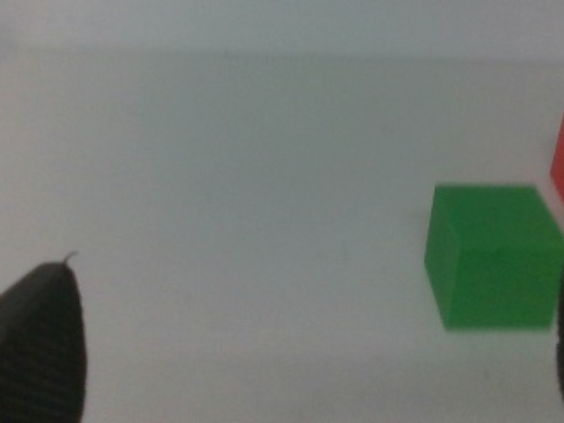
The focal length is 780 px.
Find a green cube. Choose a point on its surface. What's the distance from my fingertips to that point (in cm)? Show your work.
Where the fingertips would meet: at (327, 304), depth ≈ 11.9 cm
Green cube: at (492, 254), depth ≈ 34.3 cm
Forward = object depth - fingertip depth = 34.3 - 11.9 = 22.4 cm
Right of the fingertips ≈ 7.9 cm
Down from the fingertips ≈ 3.2 cm
Total distance = √(forward² + right² + down²) = √(22.4² + 7.9² + 3.2²) = 24.0 cm
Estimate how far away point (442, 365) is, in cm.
34.7
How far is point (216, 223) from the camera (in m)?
0.434
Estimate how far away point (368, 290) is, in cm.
38.9
